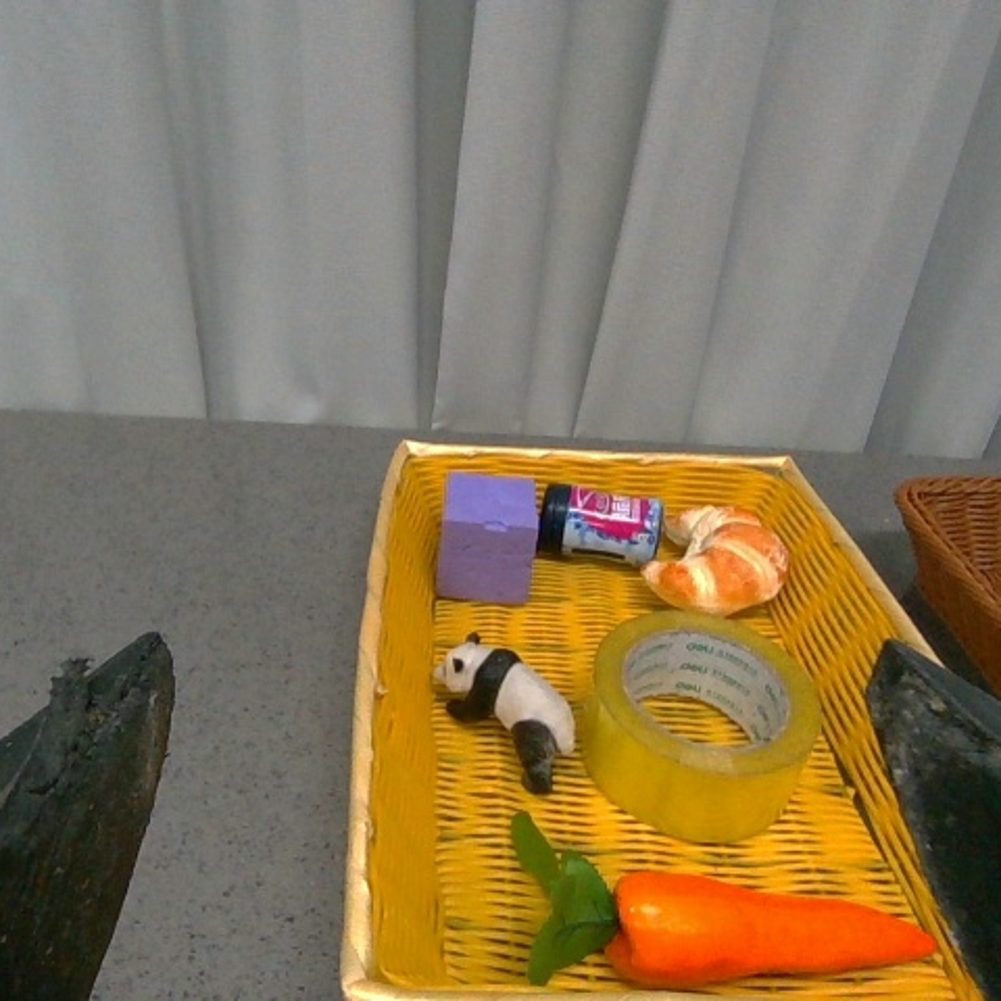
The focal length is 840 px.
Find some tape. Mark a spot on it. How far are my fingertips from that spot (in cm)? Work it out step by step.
Where the fingertips would meet: at (521, 664), depth ≈ 10.2 cm
Tape: at (695, 791), depth ≈ 37.6 cm
Ahead = object depth - fingertip depth = 37.6 - 10.2 = 27.4 cm
Right of the fingertips ≈ 10.7 cm
Down from the fingertips ≈ 10.8 cm
Straight-line distance = sqrt(ahead^2 + right^2 + down^2) = sqrt(27.4^2 + 10.7^2 + 10.8^2) = 31.3 cm
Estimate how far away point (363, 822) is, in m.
0.317
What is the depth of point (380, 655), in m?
0.405
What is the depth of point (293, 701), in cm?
46.3
